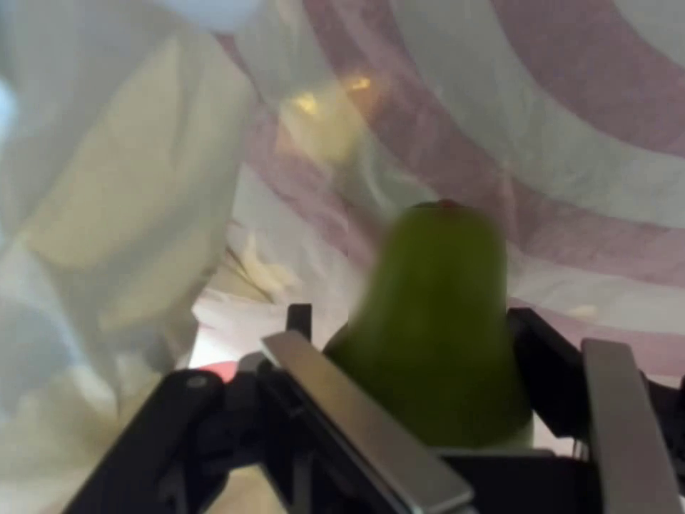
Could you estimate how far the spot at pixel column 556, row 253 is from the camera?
Approx. 15.8 cm.
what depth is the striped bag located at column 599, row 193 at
Approx. 14.3 cm.
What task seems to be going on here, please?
A gripper seems to be picking up or placing a green, pear-like item in or near a striped bag.
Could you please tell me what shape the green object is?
It is rounded and tapered, narrower at the top and wider toward the bottom, much like a pear.
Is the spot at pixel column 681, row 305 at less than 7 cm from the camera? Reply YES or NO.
NO.
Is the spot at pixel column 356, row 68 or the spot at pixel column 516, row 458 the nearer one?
The spot at pixel column 516, row 458.
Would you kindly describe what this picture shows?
A blurry close-up shows a black and grey gripper around a green, pear-like object, with pink-and-white striped material behind it and a pale, crinkled, translucent material on the left.
